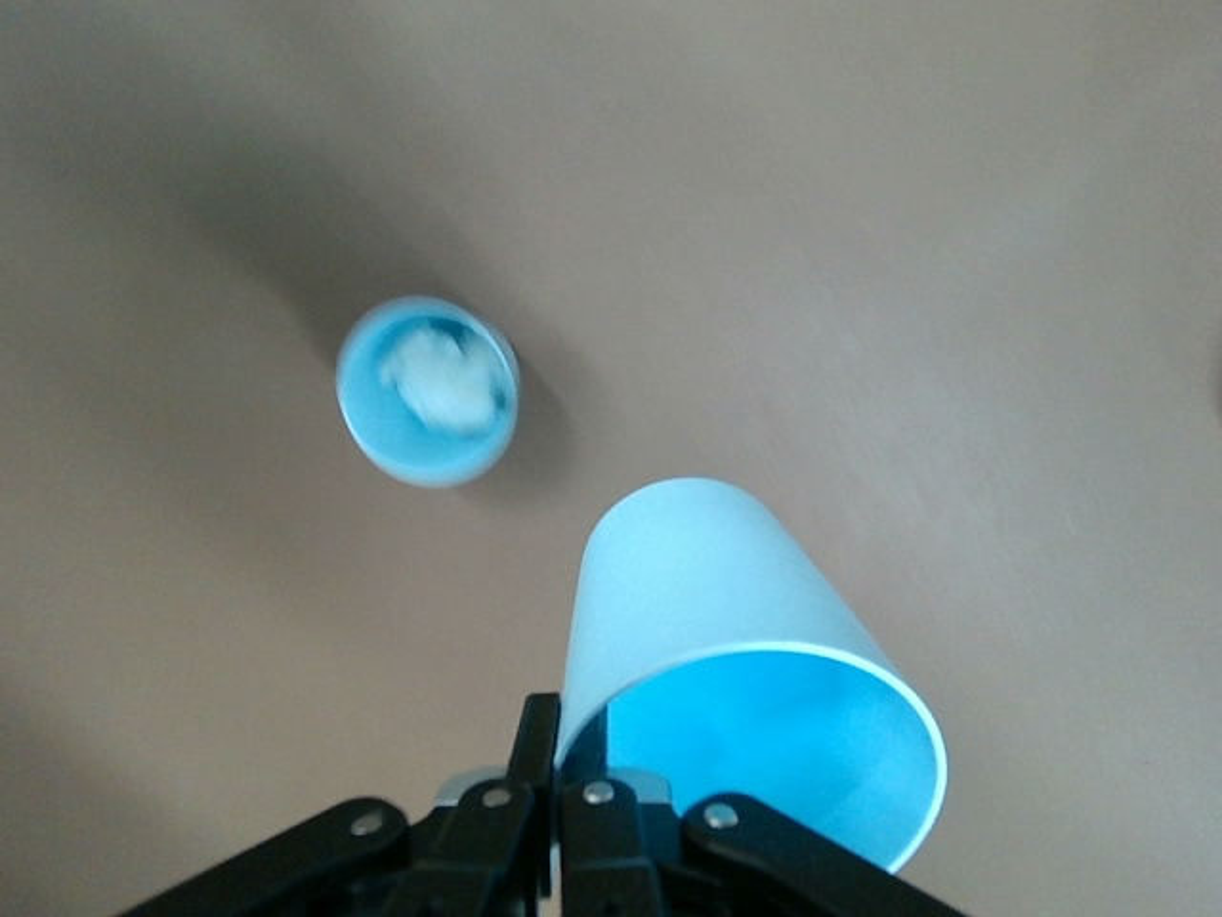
I need the width of the small grey-blue plastic cup at (422,457).
3.4 in
the depth at the small grey-blue plastic cup at (422,457)?
13.9 in
